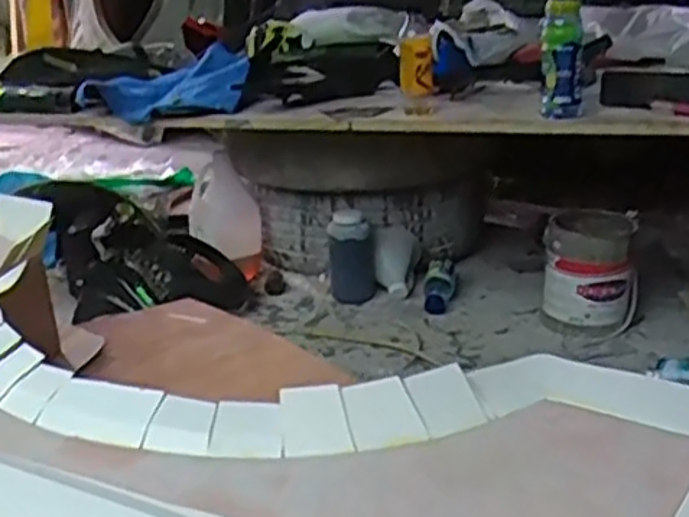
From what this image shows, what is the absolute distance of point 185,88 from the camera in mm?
1651

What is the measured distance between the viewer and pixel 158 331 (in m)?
1.075

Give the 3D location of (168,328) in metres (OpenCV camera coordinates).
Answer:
(-0.229, 0.091, 1.078)

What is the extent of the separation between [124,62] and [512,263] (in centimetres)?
105.2

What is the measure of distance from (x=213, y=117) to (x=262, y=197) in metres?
0.340

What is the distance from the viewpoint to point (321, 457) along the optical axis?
0.536m

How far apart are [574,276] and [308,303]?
0.570 m

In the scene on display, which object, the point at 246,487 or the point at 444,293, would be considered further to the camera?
the point at 444,293

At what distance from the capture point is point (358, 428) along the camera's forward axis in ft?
1.802

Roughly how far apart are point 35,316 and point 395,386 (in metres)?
0.539

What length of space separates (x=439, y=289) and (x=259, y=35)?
933mm

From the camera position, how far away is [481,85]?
172.5 centimetres

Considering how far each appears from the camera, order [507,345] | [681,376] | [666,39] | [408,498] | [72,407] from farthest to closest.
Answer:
[666,39] → [507,345] → [681,376] → [72,407] → [408,498]

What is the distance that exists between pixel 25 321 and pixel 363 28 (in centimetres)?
158.5

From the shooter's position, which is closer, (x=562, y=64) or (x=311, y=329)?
(x=562, y=64)

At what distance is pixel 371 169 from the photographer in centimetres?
176.4

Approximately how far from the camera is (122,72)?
1930mm

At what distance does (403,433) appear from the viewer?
0.553 m

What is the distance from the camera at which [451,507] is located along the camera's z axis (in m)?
0.475

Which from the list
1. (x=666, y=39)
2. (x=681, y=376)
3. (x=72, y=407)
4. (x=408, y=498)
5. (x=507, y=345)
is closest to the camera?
(x=408, y=498)

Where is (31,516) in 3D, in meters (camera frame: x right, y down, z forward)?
(-0.183, 0.150, 0.485)

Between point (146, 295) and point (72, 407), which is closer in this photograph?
point (72, 407)

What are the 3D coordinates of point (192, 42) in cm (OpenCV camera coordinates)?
(-42.2, -60.0, 230.9)
